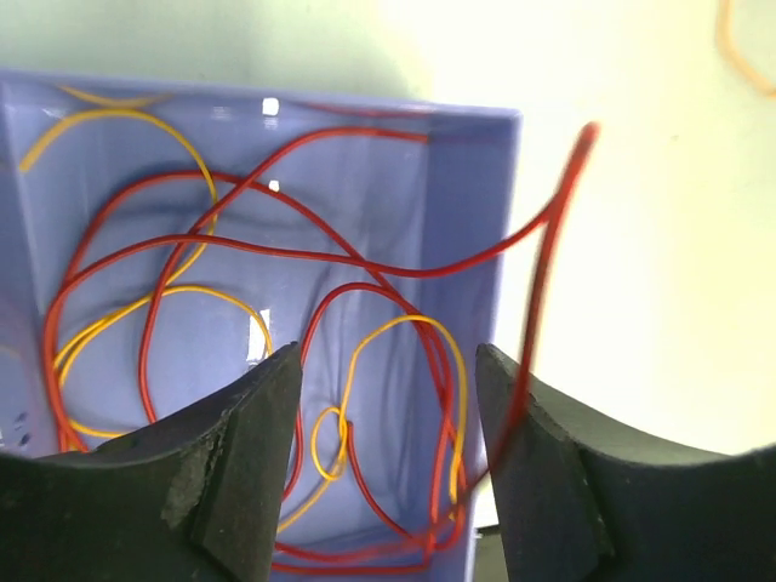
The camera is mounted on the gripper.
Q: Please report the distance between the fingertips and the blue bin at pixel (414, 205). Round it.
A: Roughly 4 inches.
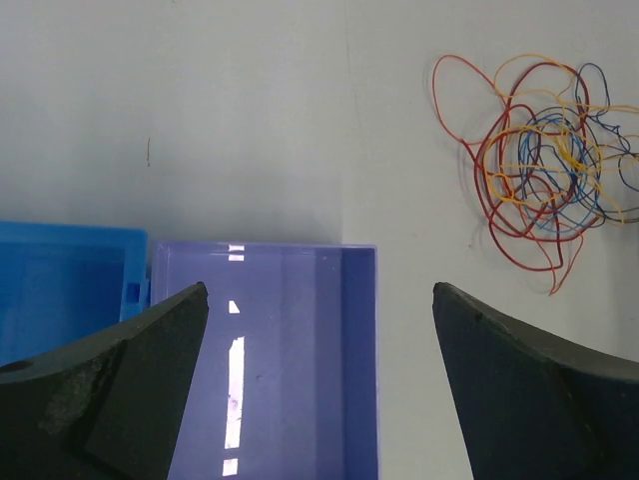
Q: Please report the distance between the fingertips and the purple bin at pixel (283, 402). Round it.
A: Roughly 9 inches.
